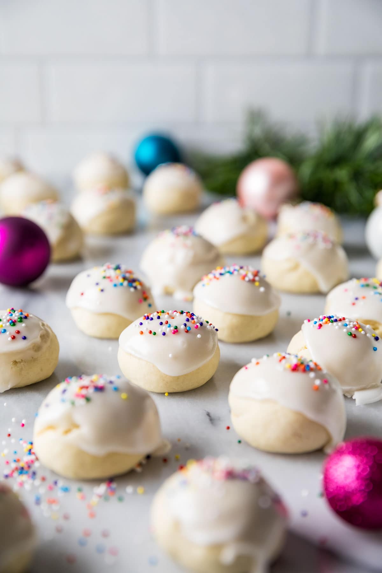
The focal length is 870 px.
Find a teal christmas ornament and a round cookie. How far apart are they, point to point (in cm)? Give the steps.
Teal christmas ornament: at (156, 152), depth ≈ 64.6 cm
Round cookie: at (96, 427), depth ≈ 33.2 cm
Offset across the image ≈ 15.3 cm
Depth offset = 64.6 − 33.2 = 31.4 cm
Total distance = √(offset across the image² + depth offset²) = √(15.3² + 31.4²) = 34.9 cm
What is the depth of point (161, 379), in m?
0.381
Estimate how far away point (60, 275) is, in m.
0.503
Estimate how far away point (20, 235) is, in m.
0.462
